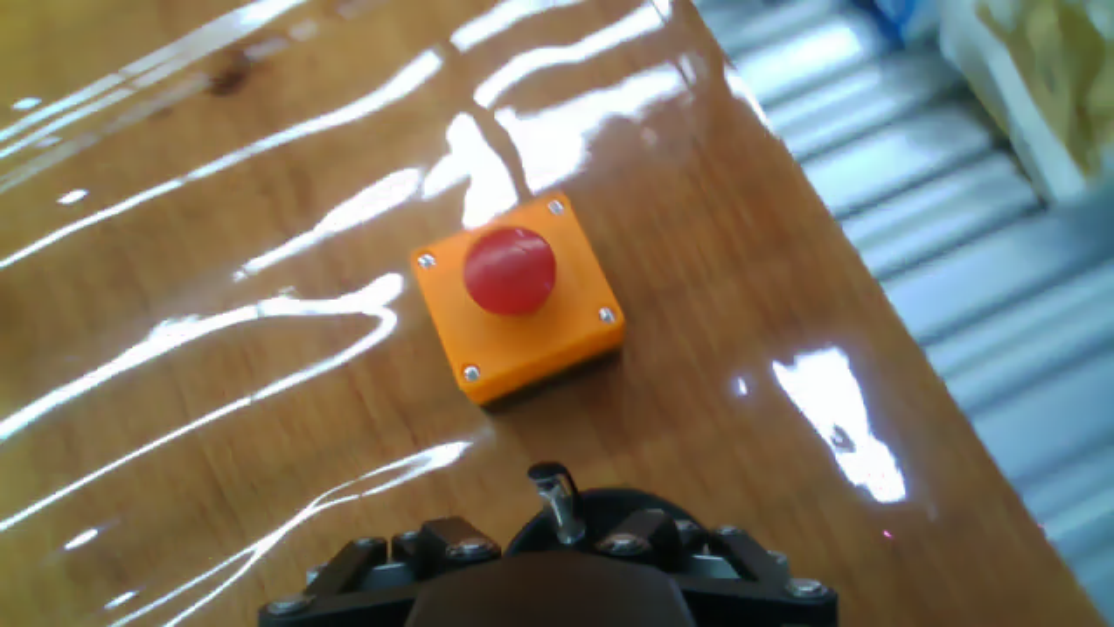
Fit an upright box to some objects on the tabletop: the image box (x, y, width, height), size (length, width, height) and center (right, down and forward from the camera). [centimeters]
1. orange emergency stop button: [411, 195, 214, 209], [7.5, 7.3, 9.4], [-1.5, -0.5, 35.8] cm

